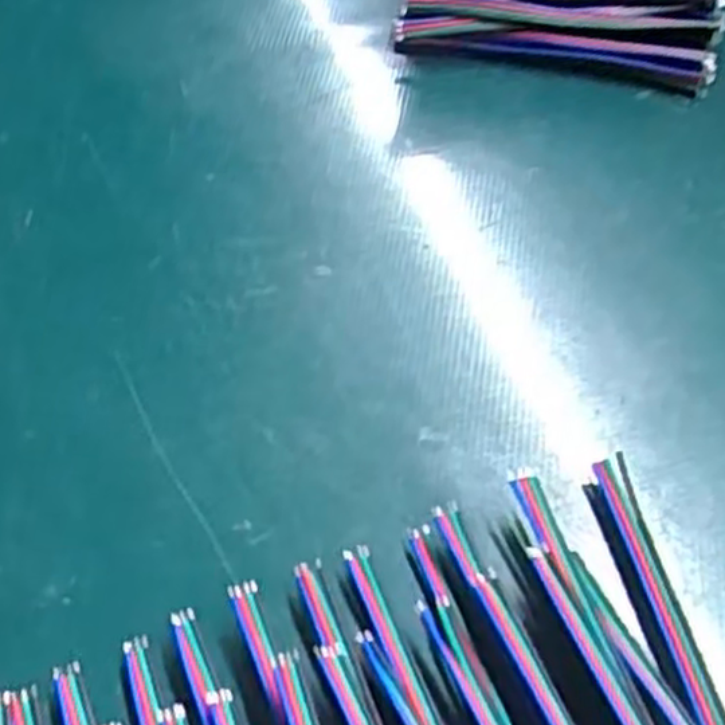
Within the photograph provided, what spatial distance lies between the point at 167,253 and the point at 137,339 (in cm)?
3.0

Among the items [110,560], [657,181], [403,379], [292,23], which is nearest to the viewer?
[110,560]

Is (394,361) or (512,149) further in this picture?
(512,149)

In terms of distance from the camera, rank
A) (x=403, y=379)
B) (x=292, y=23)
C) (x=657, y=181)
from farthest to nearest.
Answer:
1. (x=292, y=23)
2. (x=657, y=181)
3. (x=403, y=379)

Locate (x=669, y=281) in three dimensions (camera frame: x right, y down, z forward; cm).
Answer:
(8.1, -2.1, 26.3)

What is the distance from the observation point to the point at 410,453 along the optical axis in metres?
0.23

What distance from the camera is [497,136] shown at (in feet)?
0.96

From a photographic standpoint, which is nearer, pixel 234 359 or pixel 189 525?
pixel 189 525

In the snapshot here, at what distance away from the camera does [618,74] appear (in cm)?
30.2

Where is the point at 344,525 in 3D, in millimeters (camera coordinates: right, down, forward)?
(-4, 36, 224)

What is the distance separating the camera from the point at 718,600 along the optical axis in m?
0.22

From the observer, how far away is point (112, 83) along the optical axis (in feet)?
1.01

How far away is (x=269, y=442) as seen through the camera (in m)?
0.24

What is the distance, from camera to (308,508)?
227 mm

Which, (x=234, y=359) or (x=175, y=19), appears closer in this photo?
(x=234, y=359)

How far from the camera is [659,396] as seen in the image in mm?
244

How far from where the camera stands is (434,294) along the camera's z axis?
0.853ft

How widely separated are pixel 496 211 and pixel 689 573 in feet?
0.36

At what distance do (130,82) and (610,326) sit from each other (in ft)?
0.54

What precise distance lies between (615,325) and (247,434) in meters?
0.10

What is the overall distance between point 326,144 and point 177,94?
5.1 cm

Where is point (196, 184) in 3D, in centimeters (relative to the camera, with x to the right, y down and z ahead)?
(-4.7, -5.1, 28.3)
